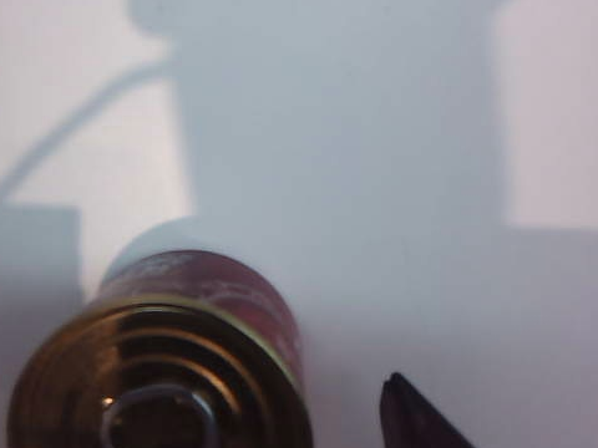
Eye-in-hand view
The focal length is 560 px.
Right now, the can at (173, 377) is 3 millimetres from the gripper tips.
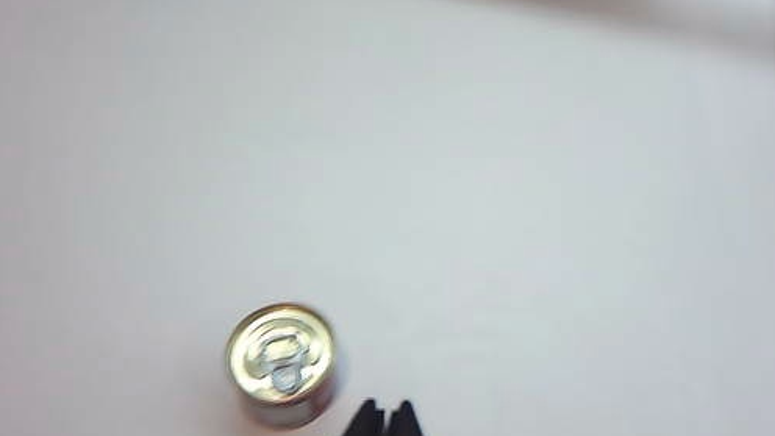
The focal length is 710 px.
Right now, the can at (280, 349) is 288 millimetres from the gripper tips.
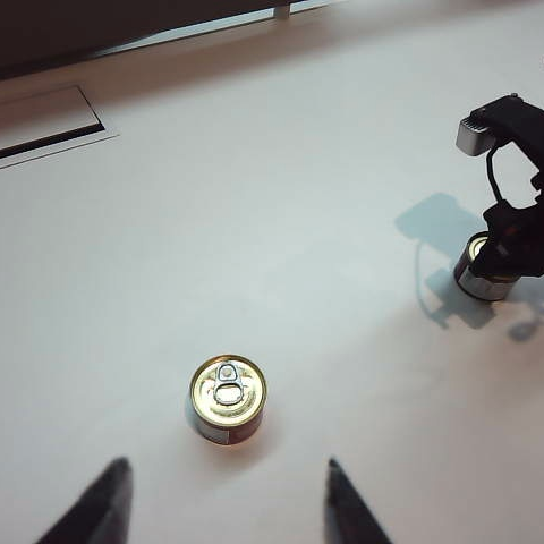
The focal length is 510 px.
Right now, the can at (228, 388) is 271 millimetres from the gripper tips.
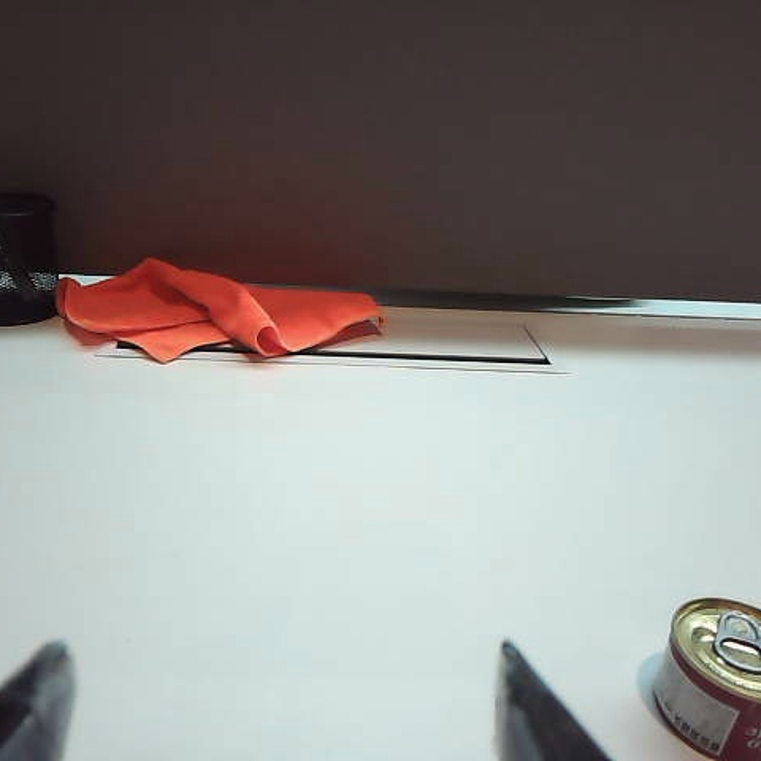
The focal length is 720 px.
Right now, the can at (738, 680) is 244 millimetres from the gripper tips.
